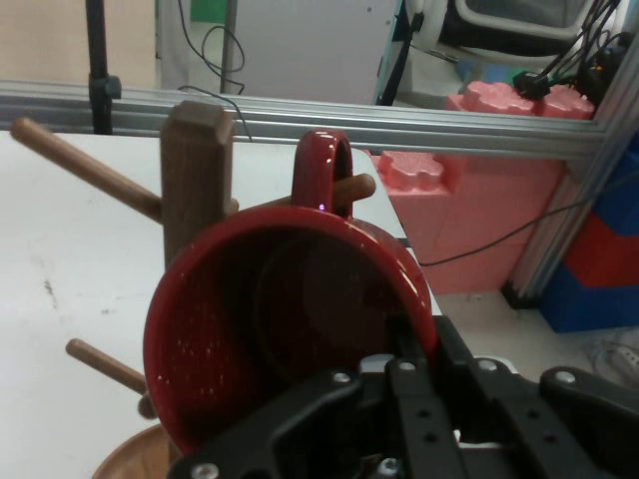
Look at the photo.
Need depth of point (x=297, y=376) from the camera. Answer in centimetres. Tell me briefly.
About 23.8 centimeters.
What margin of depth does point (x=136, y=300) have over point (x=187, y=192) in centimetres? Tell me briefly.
Around 34.9 centimeters deeper.
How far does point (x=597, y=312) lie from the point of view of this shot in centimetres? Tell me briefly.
Around 138.3 centimeters.
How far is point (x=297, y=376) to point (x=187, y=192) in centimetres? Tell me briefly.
They're about 8.4 centimeters apart.
